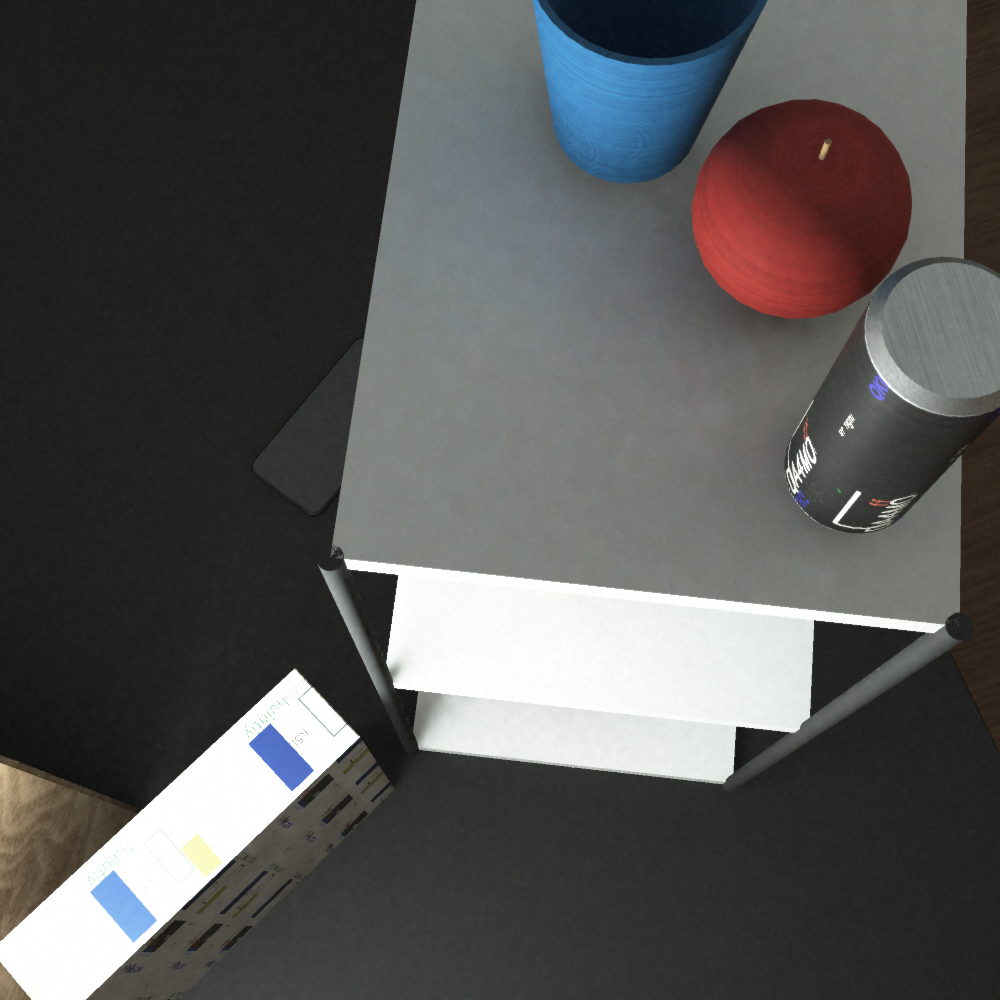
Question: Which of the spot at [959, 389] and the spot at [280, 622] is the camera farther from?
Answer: the spot at [280, 622]

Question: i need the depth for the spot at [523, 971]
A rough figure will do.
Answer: 101 centimeters

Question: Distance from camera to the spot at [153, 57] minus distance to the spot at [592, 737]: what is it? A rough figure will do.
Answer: 20 centimeters

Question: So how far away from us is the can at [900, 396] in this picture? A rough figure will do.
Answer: 42 centimeters

